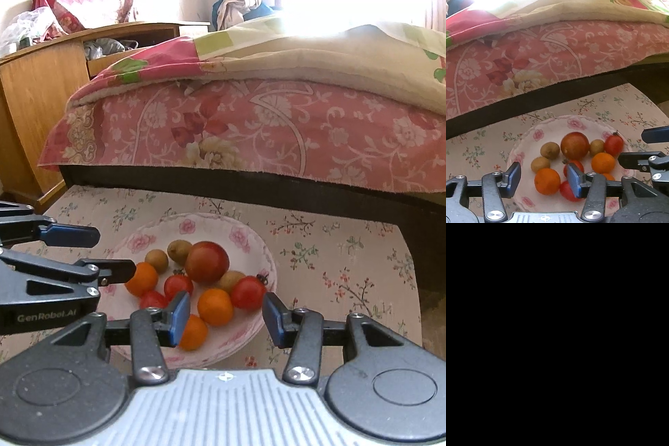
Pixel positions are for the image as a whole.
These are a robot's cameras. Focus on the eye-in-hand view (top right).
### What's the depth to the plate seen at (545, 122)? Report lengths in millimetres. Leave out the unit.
274

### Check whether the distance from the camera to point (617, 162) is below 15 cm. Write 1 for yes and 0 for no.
0

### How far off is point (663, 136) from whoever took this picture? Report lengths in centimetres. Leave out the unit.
15.7

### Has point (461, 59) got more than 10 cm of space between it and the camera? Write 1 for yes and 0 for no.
1

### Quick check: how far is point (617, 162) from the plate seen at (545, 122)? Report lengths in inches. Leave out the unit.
5.2

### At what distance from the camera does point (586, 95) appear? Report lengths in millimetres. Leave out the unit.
364

